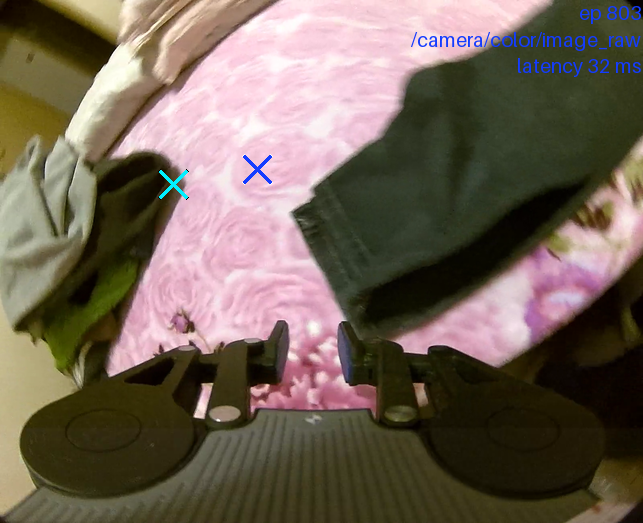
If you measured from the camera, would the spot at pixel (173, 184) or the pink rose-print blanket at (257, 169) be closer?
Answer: In the depth comparison of the spot at pixel (173, 184) and the pink rose-print blanket at (257, 169), the closer one is the pink rose-print blanket at (257, 169).
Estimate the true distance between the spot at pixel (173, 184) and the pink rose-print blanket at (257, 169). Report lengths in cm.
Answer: Between the spot at pixel (173, 184) and the pink rose-print blanket at (257, 169), the distance is 18.7cm.
